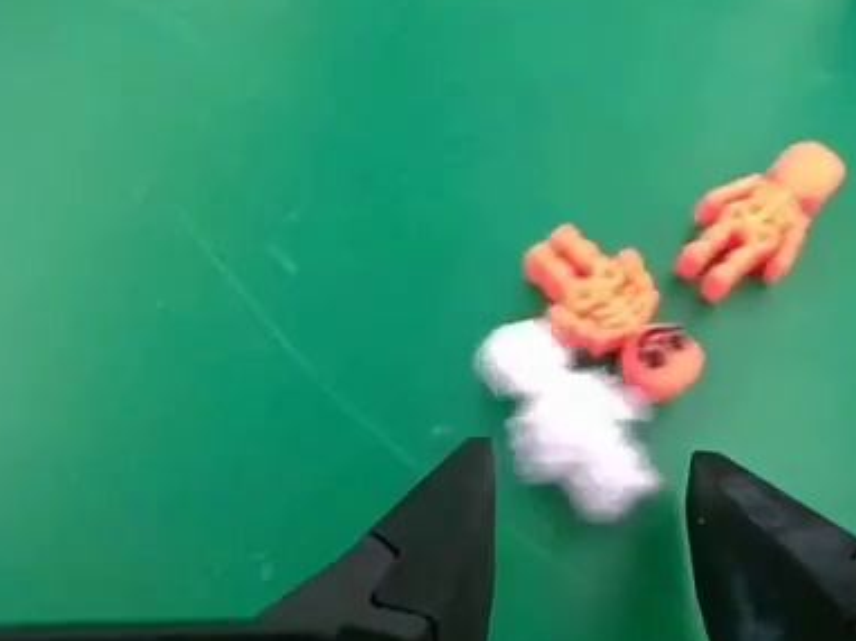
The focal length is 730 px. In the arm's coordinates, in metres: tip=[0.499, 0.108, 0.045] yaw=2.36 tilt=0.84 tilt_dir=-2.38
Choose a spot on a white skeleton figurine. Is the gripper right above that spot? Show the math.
White skeleton figurine: pixel (577, 449)
Where the gripper would land: (582, 500)
Error right in the picture ≈ -0.001 m
Error up in the picture ≈ 0.008 m
Picture right, in the arm's axes = (cos(yaw), sin(yaw)) = (cos(2.36), sin(2.36)) = (-0.710, 0.704)
Picture up, in the arm's axes = (-sin(yaw), cos(yaw)) = (-0.704, -0.710)
Move = error right * picture right + error up * picture up = -0.001 * (-0.710, 0.704) + 0.008 * (-0.704, -0.710) = (-0.005, -0.006) m
Target = tip + move = (0.499, 0.108) + (-0.005, -0.006) = (0.494, 0.102) m
Length of the move = sqrt((-0.005)^2 + (-0.006)^2) = 0.008 m
Lined up (within 0.02 m)? 0.008 < 0.02, so yes
